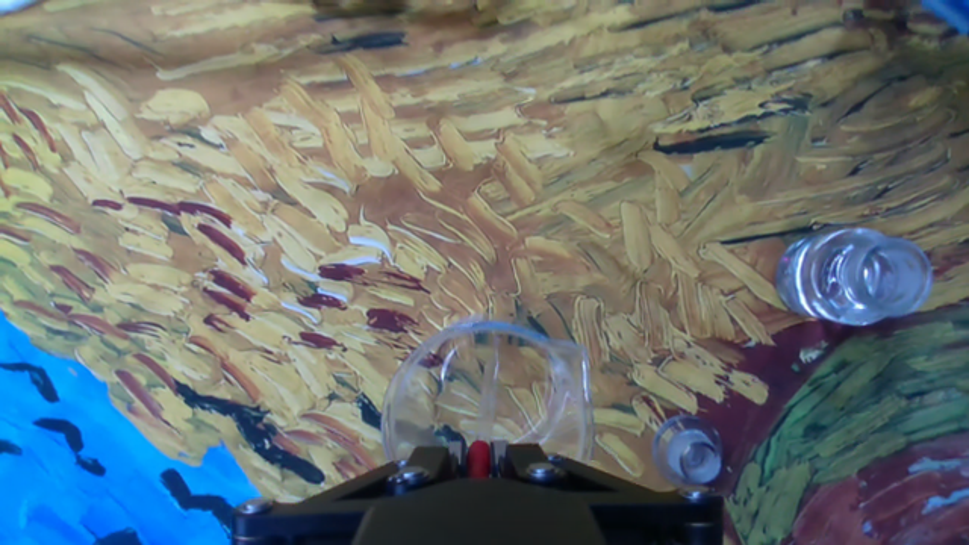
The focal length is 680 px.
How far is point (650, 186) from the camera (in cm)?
38.1
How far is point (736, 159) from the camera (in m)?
0.380
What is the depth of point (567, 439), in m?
0.376
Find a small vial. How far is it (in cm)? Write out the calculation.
Position in the image: (853, 273)
Edges: (777, 277), (931, 277)
Size in pixels = 931 - 777 = 154 px
True size ~ 7.6 cm
Depth = focal length * true size / size in pixels = 680 * 7.6 / 154 = 33.6 cm
